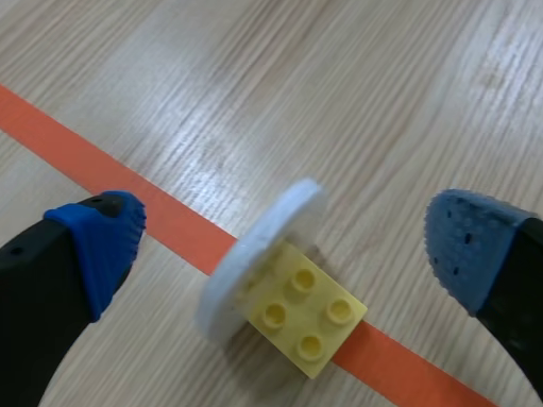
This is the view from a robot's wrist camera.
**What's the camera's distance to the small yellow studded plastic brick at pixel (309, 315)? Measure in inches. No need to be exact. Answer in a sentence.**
The depth of the small yellow studded plastic brick at pixel (309, 315) is 6 in.

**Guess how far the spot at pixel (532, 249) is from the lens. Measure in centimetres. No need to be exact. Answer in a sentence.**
The range from the camera to the spot at pixel (532, 249) is 8 cm.

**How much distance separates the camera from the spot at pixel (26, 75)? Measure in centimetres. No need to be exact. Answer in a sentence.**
The camera is separated from the spot at pixel (26, 75) by 23 cm.

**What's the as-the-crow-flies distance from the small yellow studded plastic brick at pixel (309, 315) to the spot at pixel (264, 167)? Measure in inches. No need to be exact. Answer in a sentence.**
The real-world distance between the small yellow studded plastic brick at pixel (309, 315) and the spot at pixel (264, 167) is approximately 3 in.

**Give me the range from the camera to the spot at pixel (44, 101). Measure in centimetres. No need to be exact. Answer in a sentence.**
From the lens, the spot at pixel (44, 101) is about 23 cm away.

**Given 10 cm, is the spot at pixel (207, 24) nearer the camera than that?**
no

